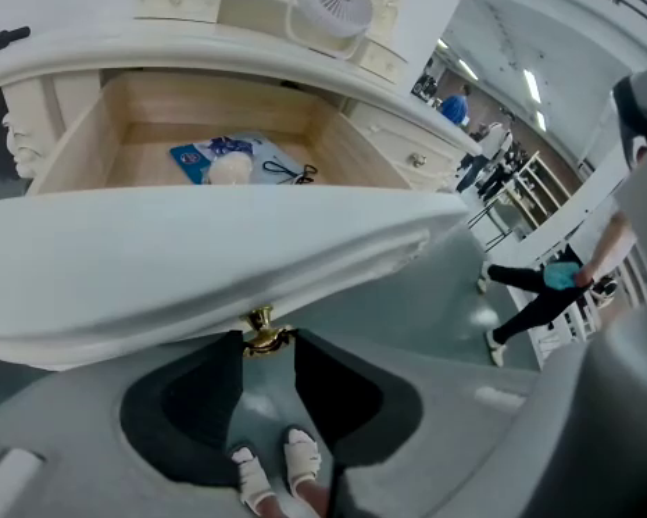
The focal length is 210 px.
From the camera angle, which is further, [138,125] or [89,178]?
[138,125]

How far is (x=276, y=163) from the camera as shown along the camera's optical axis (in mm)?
254

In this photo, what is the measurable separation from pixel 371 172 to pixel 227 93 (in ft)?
0.72

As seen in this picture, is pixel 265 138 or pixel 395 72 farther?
pixel 395 72

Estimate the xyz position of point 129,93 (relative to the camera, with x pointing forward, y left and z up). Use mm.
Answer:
(134, 225, 199)

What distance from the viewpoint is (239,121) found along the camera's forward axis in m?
0.25

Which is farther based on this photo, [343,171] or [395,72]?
[395,72]

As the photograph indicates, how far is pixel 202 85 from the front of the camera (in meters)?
0.18

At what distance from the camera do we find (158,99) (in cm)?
16.4

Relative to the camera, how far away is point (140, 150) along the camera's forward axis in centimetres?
16.5

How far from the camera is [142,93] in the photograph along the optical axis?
14.4cm

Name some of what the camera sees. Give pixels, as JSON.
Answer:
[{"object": "open pale-wood drawer", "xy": [79, 143]}, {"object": "small brass knob", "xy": [264, 332]}]

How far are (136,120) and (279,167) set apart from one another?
212 millimetres

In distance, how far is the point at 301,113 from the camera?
11.35 inches

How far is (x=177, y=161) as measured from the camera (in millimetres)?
182

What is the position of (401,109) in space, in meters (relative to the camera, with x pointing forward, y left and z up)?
(0.294, -0.140, 0.237)

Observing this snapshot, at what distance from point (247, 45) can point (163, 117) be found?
15.9 cm

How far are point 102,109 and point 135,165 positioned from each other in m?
0.07
